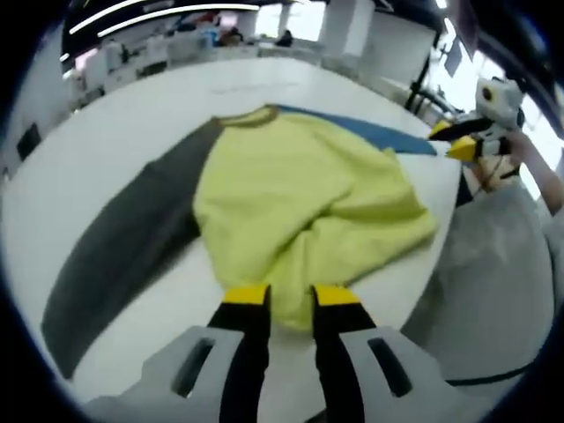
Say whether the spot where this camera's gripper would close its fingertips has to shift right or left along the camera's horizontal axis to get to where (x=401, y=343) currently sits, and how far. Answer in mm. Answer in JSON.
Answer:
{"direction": "right", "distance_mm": 45}

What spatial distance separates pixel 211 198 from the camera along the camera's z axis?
0.581 ft

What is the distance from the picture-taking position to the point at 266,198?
7.51 inches

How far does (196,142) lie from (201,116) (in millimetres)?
102

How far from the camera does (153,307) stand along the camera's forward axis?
108 mm

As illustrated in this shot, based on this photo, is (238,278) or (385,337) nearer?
(385,337)

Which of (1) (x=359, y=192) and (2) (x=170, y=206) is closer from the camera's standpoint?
(2) (x=170, y=206)

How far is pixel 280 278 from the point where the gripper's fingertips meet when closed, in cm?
1.2

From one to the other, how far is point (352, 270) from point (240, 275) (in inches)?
3.73

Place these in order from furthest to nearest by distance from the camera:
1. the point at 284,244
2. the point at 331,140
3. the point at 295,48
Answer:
1. the point at 295,48
2. the point at 331,140
3. the point at 284,244

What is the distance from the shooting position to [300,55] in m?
1.94

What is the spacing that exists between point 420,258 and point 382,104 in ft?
2.09

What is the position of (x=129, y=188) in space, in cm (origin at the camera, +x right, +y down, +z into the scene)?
(-20.3, -2.3, 17.3)

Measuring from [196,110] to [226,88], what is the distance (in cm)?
16.3

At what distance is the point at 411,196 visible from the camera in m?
0.19

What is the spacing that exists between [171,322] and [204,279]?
0.05m

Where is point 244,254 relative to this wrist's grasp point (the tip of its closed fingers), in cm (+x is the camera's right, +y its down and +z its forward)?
(-3.4, -1.1, 2.2)

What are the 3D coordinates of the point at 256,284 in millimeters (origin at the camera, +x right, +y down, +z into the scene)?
(-26, 60, 135)

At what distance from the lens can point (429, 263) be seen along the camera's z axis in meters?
0.18

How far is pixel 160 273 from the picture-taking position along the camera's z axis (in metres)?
0.13

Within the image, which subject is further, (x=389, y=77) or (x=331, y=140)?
(x=389, y=77)

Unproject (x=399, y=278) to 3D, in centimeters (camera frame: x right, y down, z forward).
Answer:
(11.7, 7.7, 16.3)

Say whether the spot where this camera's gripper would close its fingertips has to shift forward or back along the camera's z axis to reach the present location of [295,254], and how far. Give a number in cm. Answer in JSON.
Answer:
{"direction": "forward", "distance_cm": 2.7}

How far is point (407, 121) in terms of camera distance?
1.731 ft

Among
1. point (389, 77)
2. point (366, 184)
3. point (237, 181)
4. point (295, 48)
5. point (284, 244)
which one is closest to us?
point (284, 244)

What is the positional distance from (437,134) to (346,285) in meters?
0.25

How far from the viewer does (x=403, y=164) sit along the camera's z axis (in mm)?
311
